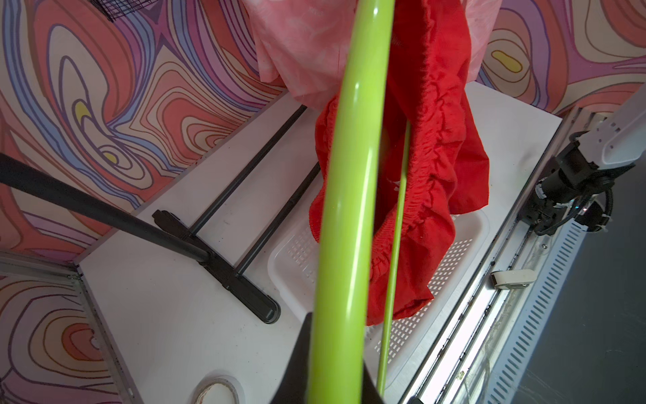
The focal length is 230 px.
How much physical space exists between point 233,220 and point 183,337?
248 millimetres

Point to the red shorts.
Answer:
(447, 158)

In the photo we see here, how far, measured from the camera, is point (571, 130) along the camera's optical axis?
1.950 feet

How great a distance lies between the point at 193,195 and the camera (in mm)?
617

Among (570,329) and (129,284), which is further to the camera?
(129,284)

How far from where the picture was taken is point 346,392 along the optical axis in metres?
0.054

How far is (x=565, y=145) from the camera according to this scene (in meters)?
0.577

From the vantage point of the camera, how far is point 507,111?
2.111ft

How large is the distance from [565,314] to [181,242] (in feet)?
2.367

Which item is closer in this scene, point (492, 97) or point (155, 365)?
point (155, 365)

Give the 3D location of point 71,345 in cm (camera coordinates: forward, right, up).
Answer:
(46.2, -51.9, -28.2)

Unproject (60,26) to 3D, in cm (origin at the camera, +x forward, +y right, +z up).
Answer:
(38.3, -45.0, 27.4)

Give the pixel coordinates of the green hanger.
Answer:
[350,174]

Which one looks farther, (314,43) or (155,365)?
(155,365)

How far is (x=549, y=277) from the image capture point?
44.7 cm

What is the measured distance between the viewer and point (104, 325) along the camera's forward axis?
494mm

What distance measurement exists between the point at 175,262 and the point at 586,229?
91.8cm

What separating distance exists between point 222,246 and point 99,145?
0.340 metres

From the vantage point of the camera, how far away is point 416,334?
1.106 feet
